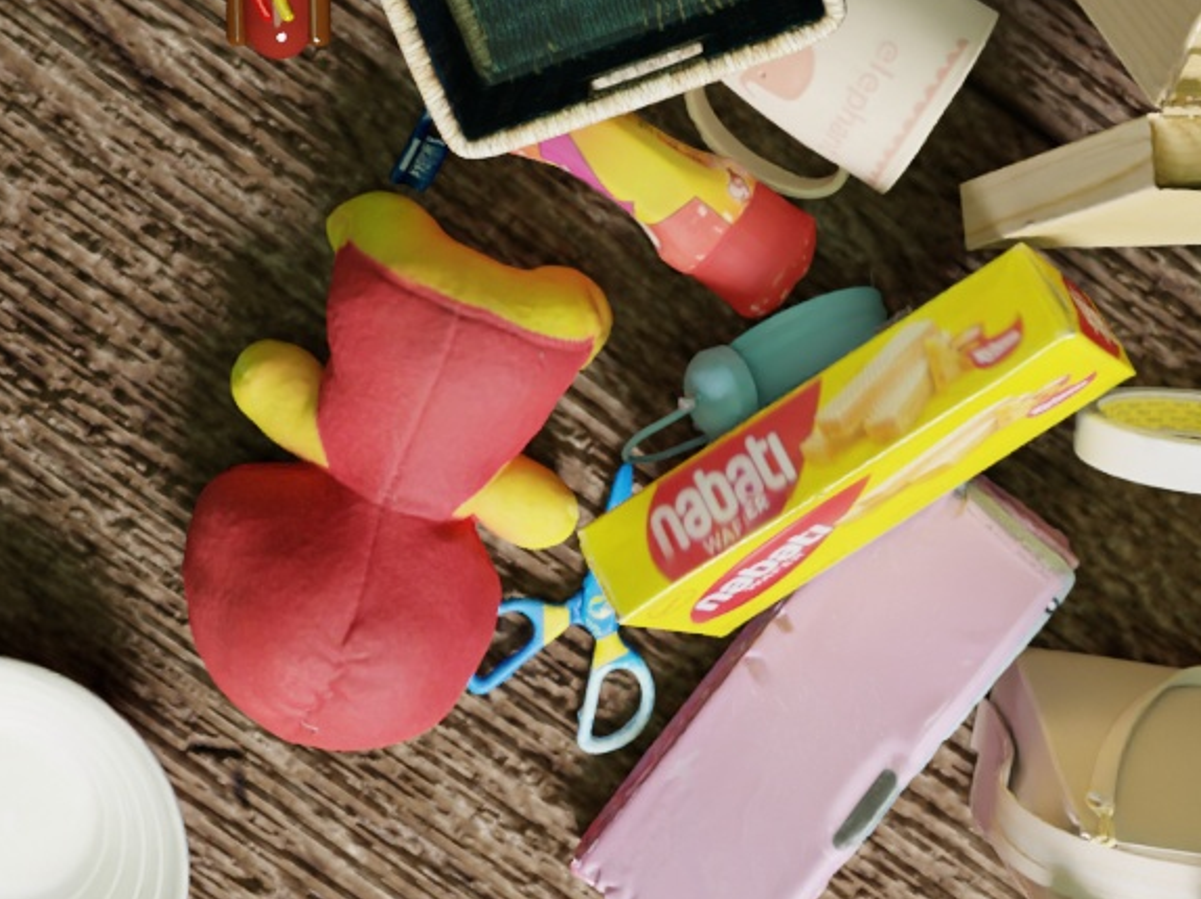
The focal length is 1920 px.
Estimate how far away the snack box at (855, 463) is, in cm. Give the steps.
Endpoints: (609, 603), (1087, 298)
Physical size ≈ 21.2 cm
Size in pixels = √((1087 − 609)² + (603 − 298)²) = 567 px
Depth = focal length × physical size / size in pixels = 1920 × 21.2 / 567 = 71.8 cm
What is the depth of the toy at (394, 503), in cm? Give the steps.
Endpoints: (490, 256), (281, 739)
Physical size ≈ 20.4 cm
Size in pixels = √((490 − 281)² + (739 − 256)²) = 526 px
Depth = focal length × physical size / size in pixels = 1920 × 20.4 / 526 = 74.5 cm
